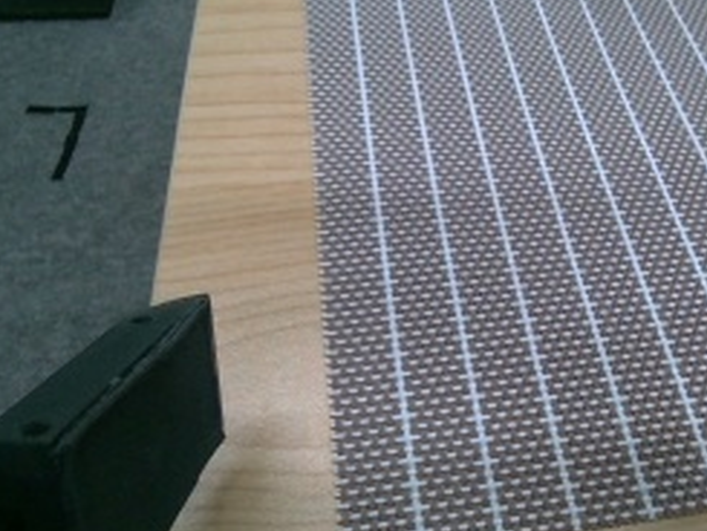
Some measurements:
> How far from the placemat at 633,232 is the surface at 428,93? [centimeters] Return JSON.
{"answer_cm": 6.0}
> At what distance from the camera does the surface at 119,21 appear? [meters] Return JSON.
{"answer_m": 1.233}
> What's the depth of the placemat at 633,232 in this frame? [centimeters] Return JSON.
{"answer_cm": 12.7}
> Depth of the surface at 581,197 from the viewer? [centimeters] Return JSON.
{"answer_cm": 13.3}
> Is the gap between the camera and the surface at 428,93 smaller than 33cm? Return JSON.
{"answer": true}
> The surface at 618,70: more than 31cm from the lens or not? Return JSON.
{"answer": false}
